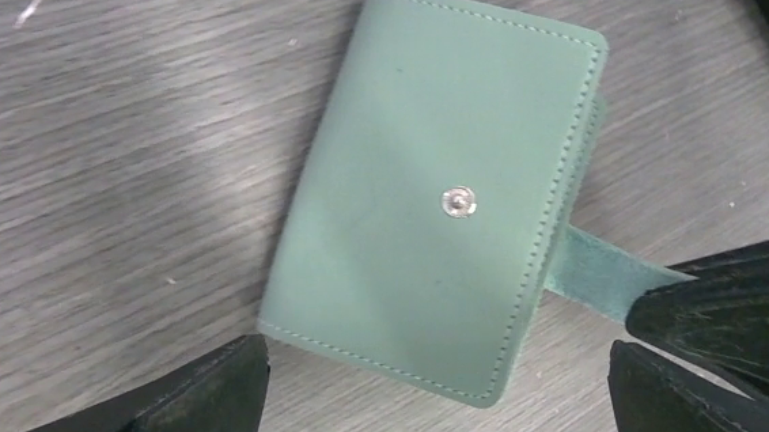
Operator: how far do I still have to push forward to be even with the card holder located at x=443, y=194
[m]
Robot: approx. 0.037 metres
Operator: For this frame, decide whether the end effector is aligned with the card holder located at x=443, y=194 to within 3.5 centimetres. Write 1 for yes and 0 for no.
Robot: 1
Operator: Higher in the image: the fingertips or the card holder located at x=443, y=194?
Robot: the card holder located at x=443, y=194
